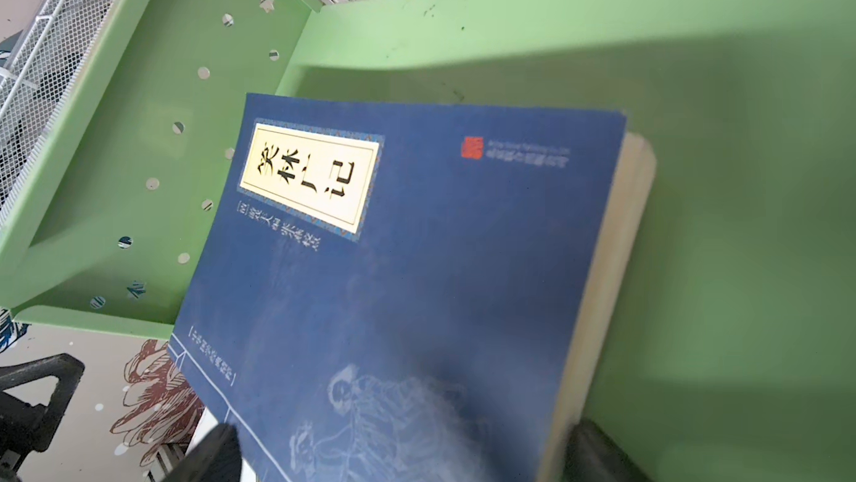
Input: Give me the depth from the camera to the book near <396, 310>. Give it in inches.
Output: 4.8
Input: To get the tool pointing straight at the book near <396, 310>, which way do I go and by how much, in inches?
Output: left by 0.0, then up by 0.3
